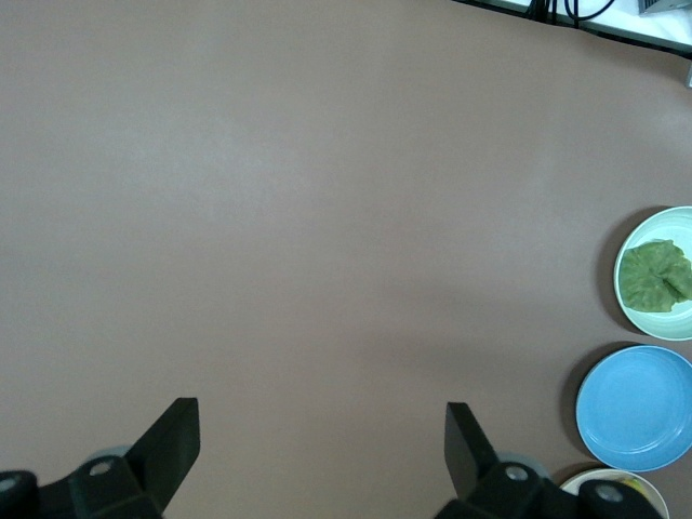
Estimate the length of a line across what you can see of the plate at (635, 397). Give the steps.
Physical size ≈ 19.6 cm
Opposite edges: (634, 346), (634, 470)
Size in the image = 470 − 346 = 124 px
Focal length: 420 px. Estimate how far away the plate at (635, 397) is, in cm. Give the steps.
Distance from the camera = focal length × physical size ÷ size in the image = 420 × 19.6 ÷ 124 = 66.4 cm
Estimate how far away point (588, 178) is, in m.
0.615
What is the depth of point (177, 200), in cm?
60.3
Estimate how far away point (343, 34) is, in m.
0.588
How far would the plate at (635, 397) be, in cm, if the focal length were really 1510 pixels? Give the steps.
Distance from the camera = focal length × physical size ÷ size in the image = 1510 × 19.6 ÷ 124 = 238.7 cm
